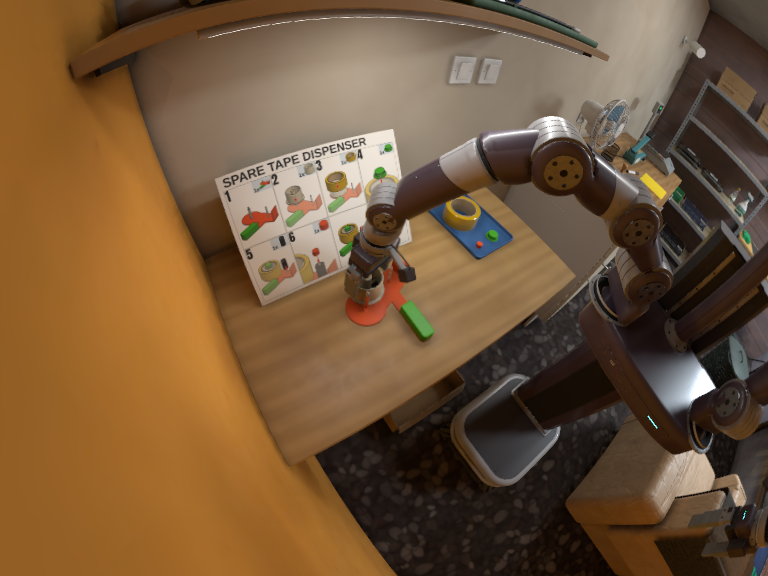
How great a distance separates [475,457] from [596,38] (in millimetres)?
1827

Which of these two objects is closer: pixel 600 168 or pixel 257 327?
pixel 600 168

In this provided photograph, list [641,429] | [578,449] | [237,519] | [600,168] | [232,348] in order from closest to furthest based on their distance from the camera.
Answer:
1. [237,519]
2. [600,168]
3. [232,348]
4. [641,429]
5. [578,449]

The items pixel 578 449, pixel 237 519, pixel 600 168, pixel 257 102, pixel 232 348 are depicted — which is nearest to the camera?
pixel 237 519

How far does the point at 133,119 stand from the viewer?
31.6cm

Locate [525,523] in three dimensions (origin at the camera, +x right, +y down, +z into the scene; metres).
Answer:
(0.683, 1.137, 1.095)

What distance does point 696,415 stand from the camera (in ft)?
1.189

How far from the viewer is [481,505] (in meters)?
1.153

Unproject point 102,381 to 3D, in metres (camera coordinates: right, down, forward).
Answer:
(-0.143, 0.047, 0.107)

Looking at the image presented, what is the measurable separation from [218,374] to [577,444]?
176.3 cm

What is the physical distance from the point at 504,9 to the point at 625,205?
0.321m

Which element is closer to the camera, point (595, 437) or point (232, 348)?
point (232, 348)

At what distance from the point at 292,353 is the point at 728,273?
3.175 ft

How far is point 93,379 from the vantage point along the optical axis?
0.327 feet

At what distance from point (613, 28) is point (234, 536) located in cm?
185.5

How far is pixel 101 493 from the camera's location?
65mm

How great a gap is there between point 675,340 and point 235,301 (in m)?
1.031

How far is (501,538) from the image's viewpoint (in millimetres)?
1055

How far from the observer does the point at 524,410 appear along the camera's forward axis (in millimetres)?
1186

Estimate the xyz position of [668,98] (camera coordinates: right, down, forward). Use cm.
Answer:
(295.7, -197.0, 182.7)

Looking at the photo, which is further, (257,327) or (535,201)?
(535,201)

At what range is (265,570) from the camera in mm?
148

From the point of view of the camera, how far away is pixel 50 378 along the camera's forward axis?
68mm
